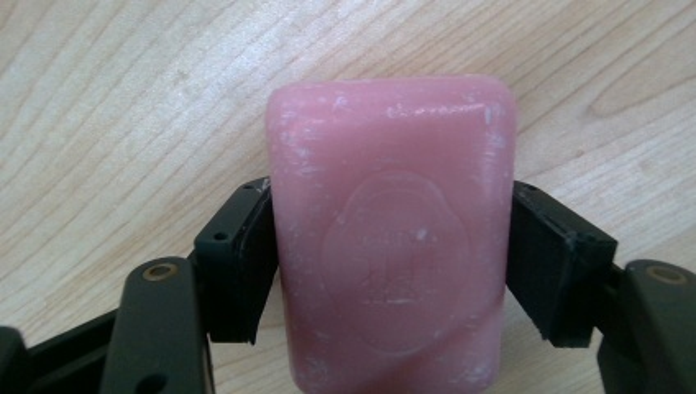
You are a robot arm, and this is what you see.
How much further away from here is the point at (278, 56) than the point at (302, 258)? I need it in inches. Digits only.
1

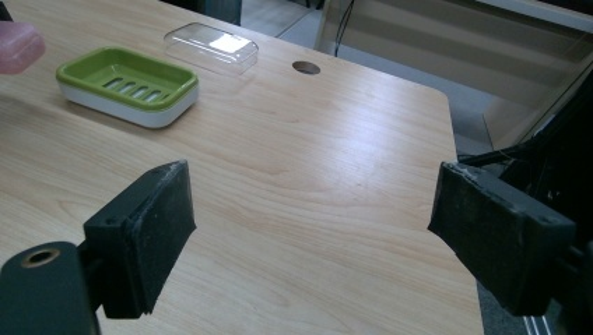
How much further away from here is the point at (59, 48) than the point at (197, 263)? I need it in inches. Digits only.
7

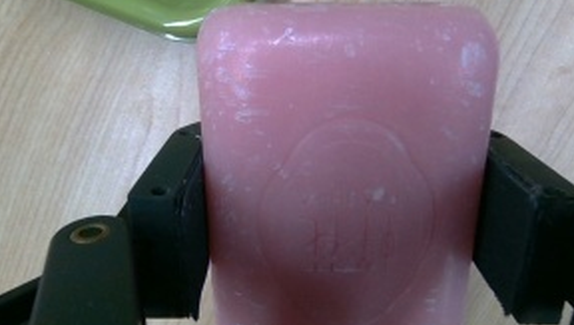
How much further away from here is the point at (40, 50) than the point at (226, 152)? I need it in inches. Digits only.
3

